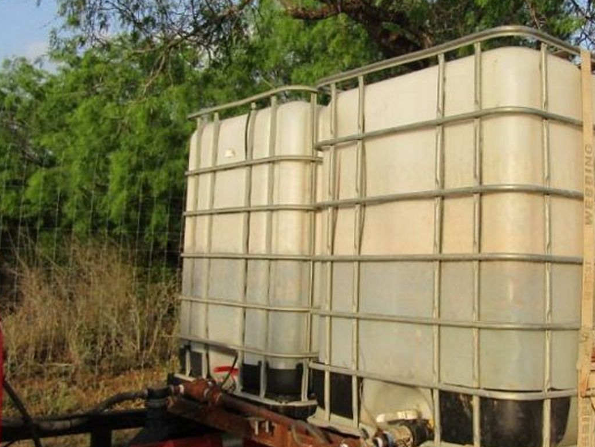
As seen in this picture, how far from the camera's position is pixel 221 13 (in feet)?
32.8

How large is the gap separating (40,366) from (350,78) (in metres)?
7.14

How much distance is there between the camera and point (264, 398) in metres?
3.93

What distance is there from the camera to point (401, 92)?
3.27 m

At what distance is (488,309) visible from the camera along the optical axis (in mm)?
2811

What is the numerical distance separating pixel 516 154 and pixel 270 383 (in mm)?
1763

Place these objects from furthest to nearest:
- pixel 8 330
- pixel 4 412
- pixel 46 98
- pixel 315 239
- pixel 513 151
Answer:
pixel 46 98 → pixel 8 330 → pixel 4 412 → pixel 315 239 → pixel 513 151

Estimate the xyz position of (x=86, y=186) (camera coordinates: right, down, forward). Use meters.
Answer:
(-2.52, -0.45, 10.34)

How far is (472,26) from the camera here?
31.6 ft

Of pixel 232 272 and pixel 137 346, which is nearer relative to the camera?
pixel 232 272

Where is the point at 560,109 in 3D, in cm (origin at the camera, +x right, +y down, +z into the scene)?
(95, -41, 293)

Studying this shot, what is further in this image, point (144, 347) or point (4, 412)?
point (144, 347)

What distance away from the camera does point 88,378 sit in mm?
9809

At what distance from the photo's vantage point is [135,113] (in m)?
9.54

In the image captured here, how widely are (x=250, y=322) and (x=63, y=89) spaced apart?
8.77 meters

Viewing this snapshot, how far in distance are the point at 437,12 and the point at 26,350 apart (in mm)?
6077

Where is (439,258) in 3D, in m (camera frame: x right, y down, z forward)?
(0.52, 0.13, 2.98)

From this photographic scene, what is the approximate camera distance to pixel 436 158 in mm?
3060

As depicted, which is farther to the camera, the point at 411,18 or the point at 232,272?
the point at 411,18

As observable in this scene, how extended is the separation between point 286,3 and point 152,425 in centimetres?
560

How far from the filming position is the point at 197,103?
9938mm

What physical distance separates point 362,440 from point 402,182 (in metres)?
0.99

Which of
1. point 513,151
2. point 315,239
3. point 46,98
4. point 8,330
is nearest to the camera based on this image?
point 513,151
